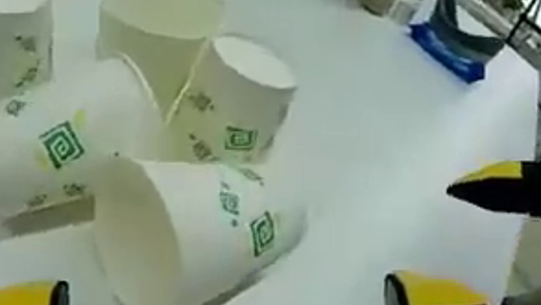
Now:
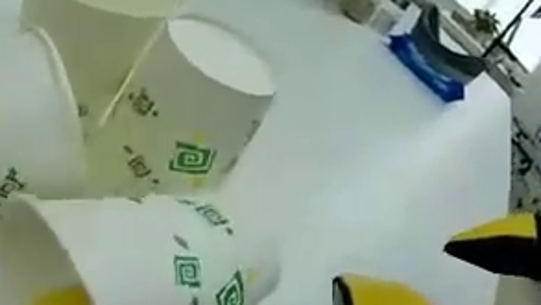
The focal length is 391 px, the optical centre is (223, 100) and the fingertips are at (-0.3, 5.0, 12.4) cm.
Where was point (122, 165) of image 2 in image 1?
[189, 149]
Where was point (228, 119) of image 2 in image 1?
[263, 107]
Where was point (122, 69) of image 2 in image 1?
[182, 78]
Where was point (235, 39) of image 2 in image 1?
[263, 48]
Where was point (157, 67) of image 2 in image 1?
[208, 74]
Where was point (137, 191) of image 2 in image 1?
[204, 163]
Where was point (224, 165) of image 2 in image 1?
[264, 142]
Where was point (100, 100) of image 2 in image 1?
[167, 102]
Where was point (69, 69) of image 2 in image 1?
[149, 81]
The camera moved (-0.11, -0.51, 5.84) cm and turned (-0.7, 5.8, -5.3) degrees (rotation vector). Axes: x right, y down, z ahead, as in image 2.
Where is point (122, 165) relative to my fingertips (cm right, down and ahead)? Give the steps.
Match in image 1: (189, 149)
Lens distortion: too large to triangulate
Depth ≈ 16.7 cm
Right of the camera ≈ -4.4 cm
Down from the camera ≈ 2.9 cm
From the fingertips = (right, down, depth) - fingertips = (-4.4, 2.9, 16.7) - (-0.3, 5.0, 12.4) = (-4.1, -2.1, 4.3) cm
Between the fingers? no
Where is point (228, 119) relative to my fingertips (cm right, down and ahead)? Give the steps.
Match in image 1: (263, 107)
Lens distortion: small
With the camera's turn undone = (263, 107) rotated by (0.7, -5.8, 5.3) degrees = (223, 104)
Shift in y = 104 - 119 = -15 px
Pixels from centre = 104 - 100 = 4 px
Depth = (focal length × move down - pixels from centre × move ahead) / shift = (391 × (-0.51) - 4 × 5.84) / (-15) = (-199.41 - 23.36) / (-15) = -222.77 / (-15) = 14.9 cm
Right of the camera = (x - centre x) × depth / focal length = (228 - 223) × 14.9 / 391 = 0.2 cm
Down from the camera = (y - centre y) × depth / focal length = (119 - 100) × 14.9 / 391 = 0.7 cm
From the fingertips = (right, down, depth) - fingertips = (0.2, 0.7, 14.9) - (-0.3, 5.0, 12.4) = (0.5, -4.3, 2.5) cm
Between the fingers? no
